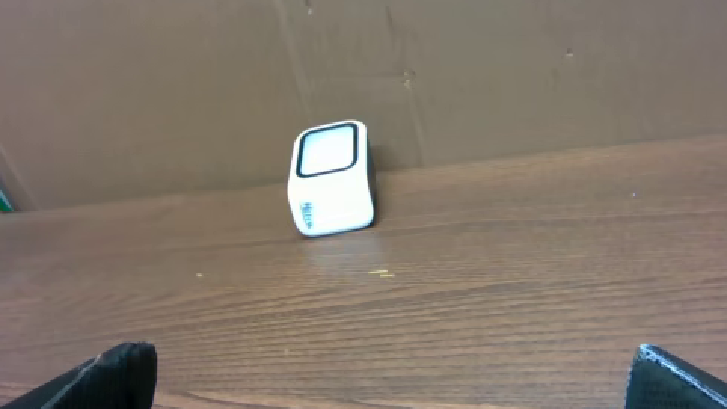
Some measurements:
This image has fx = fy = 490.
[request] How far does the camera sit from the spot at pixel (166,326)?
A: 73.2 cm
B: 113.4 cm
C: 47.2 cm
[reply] C
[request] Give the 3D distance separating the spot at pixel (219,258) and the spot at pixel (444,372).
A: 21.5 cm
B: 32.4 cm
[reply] B
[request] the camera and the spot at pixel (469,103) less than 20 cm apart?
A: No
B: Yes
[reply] A
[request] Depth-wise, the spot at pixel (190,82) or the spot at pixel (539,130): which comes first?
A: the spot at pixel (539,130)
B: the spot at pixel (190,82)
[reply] A
